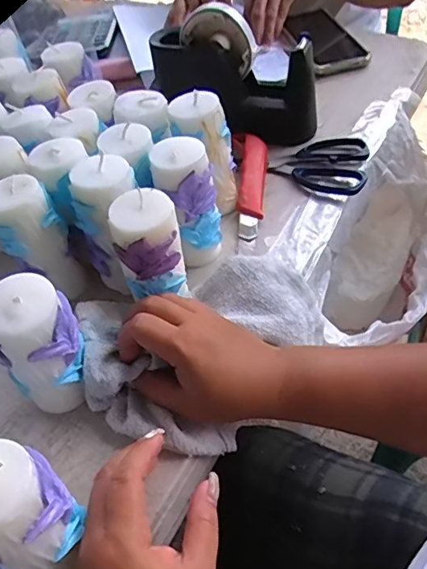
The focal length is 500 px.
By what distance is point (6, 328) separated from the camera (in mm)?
306

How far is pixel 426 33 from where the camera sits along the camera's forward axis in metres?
2.241

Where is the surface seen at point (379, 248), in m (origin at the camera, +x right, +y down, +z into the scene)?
(0.232, -0.050, 0.701)

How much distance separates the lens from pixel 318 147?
556 mm

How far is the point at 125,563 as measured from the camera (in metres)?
0.259

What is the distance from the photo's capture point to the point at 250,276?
425 mm

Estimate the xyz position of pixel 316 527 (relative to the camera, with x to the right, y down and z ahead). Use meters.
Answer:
(0.093, 0.221, 0.444)

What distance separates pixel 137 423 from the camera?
35.4 cm

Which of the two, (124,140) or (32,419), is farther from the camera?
(124,140)

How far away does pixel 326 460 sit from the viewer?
19.41 inches

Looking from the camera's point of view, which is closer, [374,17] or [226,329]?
[226,329]

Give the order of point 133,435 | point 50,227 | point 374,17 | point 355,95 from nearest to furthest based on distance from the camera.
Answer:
point 133,435
point 50,227
point 355,95
point 374,17

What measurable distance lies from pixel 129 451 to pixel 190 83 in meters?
0.428

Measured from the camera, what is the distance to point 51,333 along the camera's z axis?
1.036 feet

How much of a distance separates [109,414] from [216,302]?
4.98 inches

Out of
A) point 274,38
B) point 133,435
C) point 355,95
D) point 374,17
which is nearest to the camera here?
point 133,435

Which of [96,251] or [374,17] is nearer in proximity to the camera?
[96,251]

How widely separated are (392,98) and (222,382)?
452 mm

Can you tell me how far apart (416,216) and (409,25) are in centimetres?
204.2

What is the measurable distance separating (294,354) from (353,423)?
0.063 m

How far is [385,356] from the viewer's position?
341 mm

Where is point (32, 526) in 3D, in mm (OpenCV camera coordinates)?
(-90, 121, 249)

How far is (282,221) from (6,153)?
0.256 m
